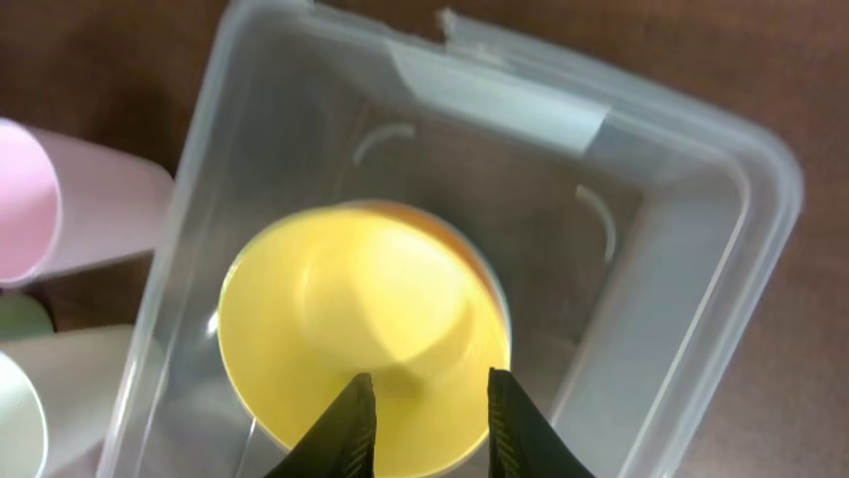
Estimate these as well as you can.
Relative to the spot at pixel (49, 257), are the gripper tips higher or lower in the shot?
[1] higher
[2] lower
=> 2
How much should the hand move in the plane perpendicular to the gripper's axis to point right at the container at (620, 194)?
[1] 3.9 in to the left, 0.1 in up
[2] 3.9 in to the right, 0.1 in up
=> 2
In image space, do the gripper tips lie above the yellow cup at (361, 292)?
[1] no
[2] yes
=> 1
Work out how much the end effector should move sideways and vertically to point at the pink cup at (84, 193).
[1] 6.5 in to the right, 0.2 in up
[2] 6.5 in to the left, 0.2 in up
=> 2
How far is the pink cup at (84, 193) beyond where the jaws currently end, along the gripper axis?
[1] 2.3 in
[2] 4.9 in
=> 2
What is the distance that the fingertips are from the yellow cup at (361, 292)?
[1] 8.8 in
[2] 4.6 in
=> 2
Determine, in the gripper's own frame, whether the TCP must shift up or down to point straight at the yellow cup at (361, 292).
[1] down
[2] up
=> 1
